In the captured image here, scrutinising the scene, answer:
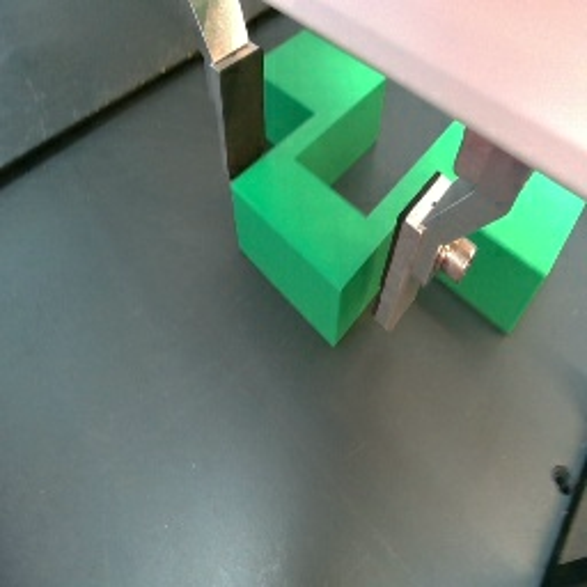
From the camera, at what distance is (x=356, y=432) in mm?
133

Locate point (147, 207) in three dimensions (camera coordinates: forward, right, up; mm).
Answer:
(190, -74, 35)

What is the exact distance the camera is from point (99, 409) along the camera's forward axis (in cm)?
13.9

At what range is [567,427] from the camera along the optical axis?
132 millimetres

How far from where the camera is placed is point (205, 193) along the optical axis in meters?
0.194

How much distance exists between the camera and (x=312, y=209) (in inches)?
5.65

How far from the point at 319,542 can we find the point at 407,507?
0.101 feet

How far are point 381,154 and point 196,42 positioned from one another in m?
0.145

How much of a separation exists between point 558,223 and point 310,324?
0.331 ft

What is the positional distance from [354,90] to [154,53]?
0.454 feet

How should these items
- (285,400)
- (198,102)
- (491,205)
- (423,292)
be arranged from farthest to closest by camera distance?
(198,102)
(423,292)
(285,400)
(491,205)

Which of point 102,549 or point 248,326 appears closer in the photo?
point 102,549

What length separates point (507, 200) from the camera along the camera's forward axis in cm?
8.9

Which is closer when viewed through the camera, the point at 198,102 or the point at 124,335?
the point at 124,335

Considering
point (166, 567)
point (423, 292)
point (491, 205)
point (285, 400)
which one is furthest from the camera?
point (423, 292)

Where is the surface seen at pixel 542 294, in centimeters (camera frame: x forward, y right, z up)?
(15.9, 11.4, 0.0)

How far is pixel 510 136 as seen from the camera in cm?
6.1

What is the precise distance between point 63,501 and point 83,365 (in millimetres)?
41

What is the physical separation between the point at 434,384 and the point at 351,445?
39mm

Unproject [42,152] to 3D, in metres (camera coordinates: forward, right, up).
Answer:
(0.214, -0.147, 0.065)

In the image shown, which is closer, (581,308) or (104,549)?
(104,549)

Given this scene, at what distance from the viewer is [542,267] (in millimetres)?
128

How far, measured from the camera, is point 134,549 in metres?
0.117
